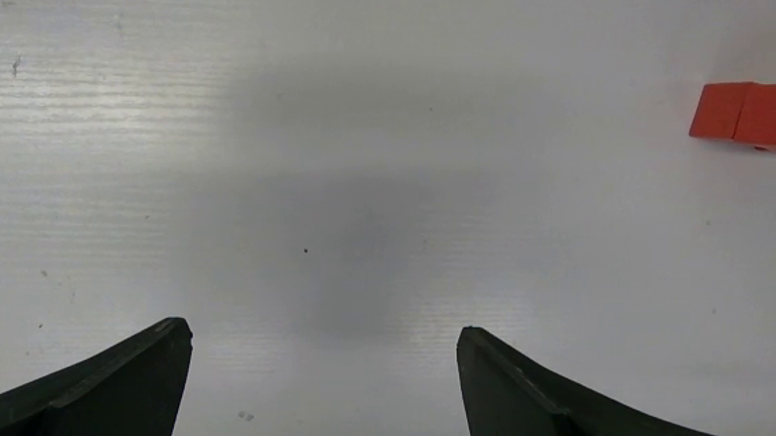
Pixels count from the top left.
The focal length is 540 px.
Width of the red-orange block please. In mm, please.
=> 22 millimetres
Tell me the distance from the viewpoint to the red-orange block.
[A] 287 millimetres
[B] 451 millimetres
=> [A] 287 millimetres
